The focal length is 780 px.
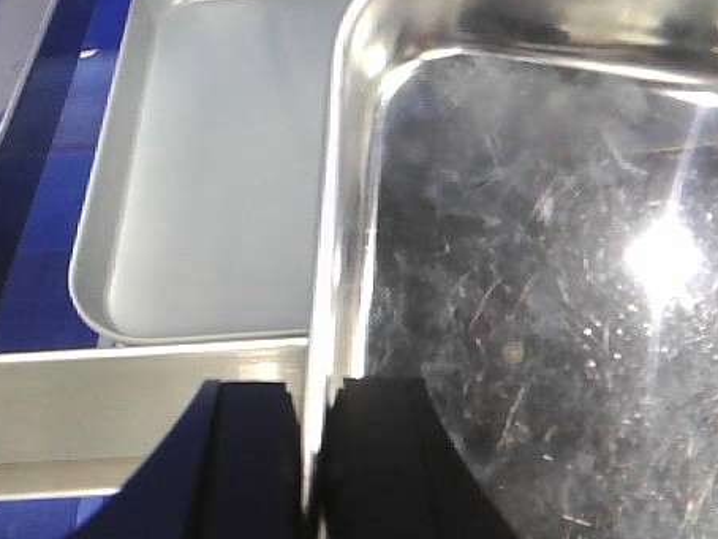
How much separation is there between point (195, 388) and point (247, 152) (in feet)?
0.41

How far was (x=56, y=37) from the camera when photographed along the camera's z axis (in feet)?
1.28

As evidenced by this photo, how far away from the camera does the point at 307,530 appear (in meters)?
0.09

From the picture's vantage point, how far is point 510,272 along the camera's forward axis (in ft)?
0.55

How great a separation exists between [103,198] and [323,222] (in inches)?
7.15

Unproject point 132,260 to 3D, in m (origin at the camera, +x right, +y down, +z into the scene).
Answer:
(-0.091, -0.004, 0.308)

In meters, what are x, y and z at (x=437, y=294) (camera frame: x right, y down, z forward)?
(0.016, 0.005, 0.164)

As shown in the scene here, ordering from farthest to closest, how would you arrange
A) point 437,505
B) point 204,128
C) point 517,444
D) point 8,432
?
1. point 204,128
2. point 8,432
3. point 517,444
4. point 437,505

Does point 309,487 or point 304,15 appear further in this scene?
point 304,15

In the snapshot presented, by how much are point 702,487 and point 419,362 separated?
0.06 metres

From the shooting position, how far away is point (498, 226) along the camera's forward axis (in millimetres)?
171

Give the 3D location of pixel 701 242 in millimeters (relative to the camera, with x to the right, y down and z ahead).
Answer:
(74, -6, 178)

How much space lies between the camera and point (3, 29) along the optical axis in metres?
0.38

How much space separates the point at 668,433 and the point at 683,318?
0.02 meters

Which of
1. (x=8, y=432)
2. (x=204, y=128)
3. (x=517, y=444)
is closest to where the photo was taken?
(x=517, y=444)

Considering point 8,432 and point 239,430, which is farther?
point 8,432

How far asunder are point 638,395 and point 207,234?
0.19m

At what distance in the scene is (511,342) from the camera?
163 millimetres

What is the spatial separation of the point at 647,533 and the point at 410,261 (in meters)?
0.07

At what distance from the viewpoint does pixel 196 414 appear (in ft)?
0.32

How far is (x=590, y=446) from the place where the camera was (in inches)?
6.33

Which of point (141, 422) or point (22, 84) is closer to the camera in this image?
point (141, 422)

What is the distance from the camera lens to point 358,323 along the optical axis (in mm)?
161
